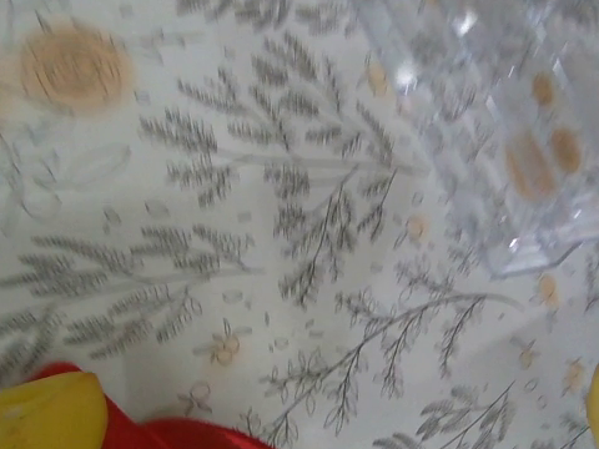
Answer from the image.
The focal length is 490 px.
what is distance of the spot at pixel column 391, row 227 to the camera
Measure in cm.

20 centimeters

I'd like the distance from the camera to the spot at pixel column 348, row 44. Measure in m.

0.21 meters

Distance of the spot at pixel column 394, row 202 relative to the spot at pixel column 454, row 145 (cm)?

5 centimeters

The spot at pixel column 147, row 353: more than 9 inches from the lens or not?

No

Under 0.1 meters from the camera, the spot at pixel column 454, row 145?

No

